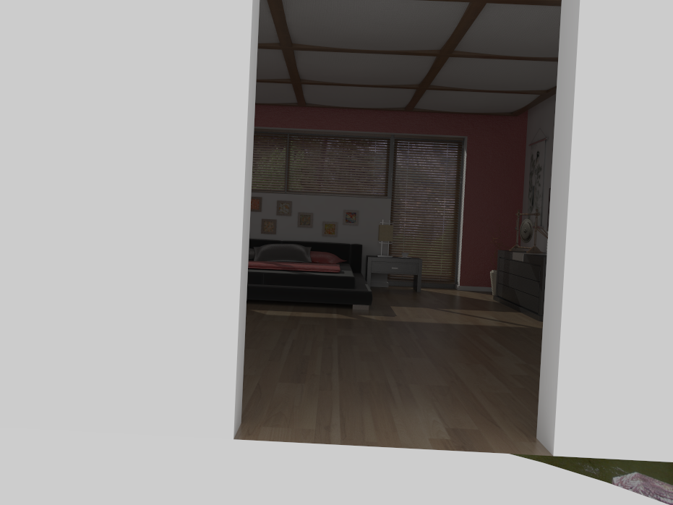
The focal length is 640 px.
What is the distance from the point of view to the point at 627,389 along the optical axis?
95.1 inches

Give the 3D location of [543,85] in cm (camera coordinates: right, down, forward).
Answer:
(213, -172, 661)

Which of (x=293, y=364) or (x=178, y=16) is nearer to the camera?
(x=178, y=16)

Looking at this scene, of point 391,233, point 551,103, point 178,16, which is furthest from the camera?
point 391,233

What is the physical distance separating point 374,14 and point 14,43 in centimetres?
283

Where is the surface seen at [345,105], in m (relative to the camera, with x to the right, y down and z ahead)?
(0.12, -1.87, 8.12)

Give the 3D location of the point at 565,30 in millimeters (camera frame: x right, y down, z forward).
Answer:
(888, -861, 2489)

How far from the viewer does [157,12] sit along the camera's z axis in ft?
7.70

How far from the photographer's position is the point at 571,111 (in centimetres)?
239

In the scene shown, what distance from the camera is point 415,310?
21.3ft

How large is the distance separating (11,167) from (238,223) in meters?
0.88

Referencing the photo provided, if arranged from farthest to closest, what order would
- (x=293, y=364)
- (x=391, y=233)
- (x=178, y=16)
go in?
(x=391, y=233) → (x=293, y=364) → (x=178, y=16)

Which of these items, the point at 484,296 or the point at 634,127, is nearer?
the point at 634,127

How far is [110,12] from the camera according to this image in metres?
2.35

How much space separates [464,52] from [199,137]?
3.87 m

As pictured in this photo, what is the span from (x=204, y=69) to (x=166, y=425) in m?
1.34

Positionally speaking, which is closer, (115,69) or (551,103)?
(115,69)

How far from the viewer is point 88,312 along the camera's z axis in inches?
94.3

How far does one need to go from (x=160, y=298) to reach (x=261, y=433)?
0.65 m

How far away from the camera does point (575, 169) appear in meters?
2.38

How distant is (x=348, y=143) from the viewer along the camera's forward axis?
8.89 m

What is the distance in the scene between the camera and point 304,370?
3.61 metres

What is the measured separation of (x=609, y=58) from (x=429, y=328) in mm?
3287
